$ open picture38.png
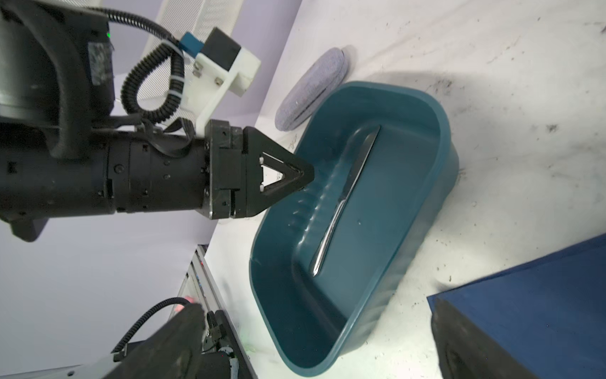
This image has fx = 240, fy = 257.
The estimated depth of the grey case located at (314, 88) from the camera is 13.9in.
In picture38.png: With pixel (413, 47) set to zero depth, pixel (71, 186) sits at -5.0in.
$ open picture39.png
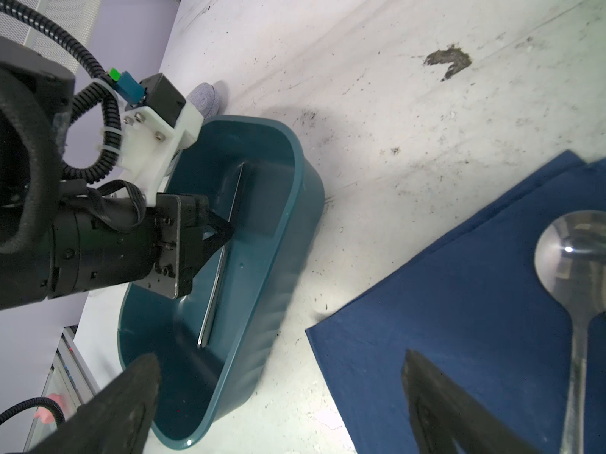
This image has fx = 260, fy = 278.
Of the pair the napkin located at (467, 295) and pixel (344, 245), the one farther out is pixel (344, 245).
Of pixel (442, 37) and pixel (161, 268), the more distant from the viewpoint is pixel (442, 37).
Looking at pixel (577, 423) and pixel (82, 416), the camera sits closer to pixel (82, 416).
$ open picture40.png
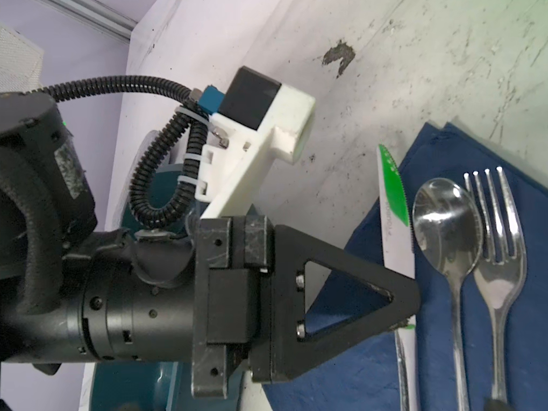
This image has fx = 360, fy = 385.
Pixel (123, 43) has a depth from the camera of 29.8in.
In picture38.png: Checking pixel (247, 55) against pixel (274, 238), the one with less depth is pixel (247, 55).
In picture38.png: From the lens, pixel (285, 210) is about 12.1in away.
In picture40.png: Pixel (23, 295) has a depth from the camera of 6.5in.
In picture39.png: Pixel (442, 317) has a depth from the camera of 6.7in.
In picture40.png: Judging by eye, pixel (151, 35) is 24.5in from the camera.
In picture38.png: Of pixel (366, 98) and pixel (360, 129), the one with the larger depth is pixel (360, 129).
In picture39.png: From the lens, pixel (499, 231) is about 6.5in away.
